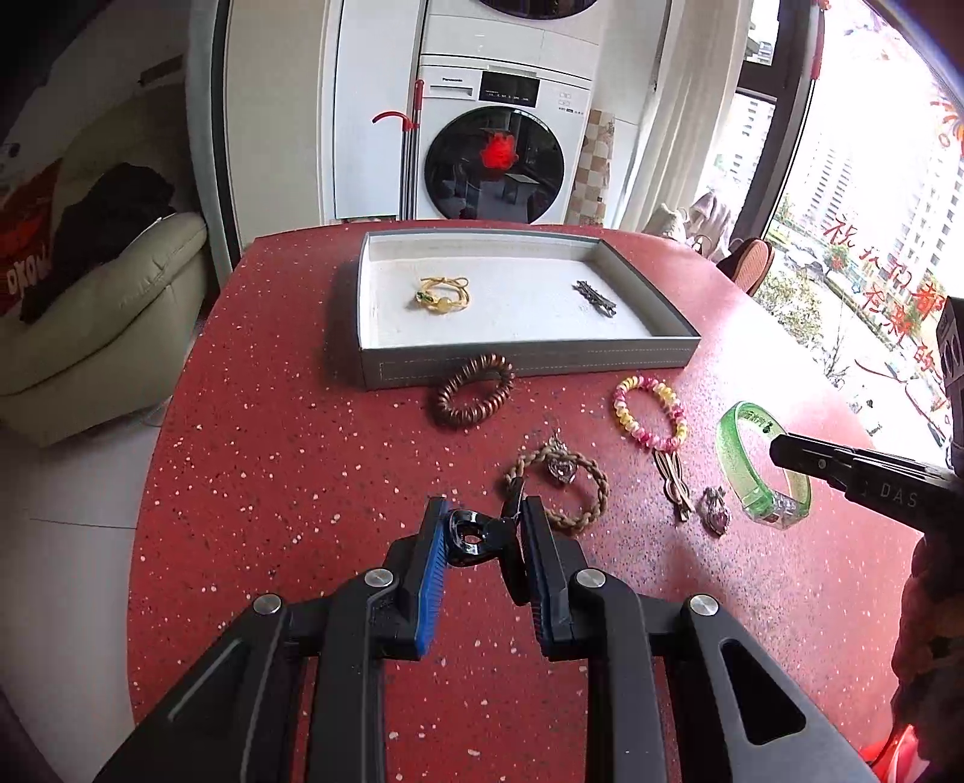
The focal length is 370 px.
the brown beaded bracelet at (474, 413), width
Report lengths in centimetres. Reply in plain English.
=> Something like 3.7 cm.
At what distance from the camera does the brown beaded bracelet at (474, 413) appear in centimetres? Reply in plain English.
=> 23.7 cm or so.
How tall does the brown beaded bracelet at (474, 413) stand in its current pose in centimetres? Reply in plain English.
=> Its top is 2.9 cm up.
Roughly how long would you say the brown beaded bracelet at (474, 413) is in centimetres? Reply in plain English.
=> close to 5.9 cm
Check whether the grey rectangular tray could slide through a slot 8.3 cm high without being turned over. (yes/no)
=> Yes.
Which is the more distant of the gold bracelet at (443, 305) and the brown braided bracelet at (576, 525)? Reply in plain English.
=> That would be the gold bracelet.
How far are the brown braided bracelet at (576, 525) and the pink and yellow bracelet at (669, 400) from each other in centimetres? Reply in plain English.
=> I'd say 14.7 cm.
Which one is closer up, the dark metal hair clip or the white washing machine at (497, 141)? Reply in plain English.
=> That's the dark metal hair clip.
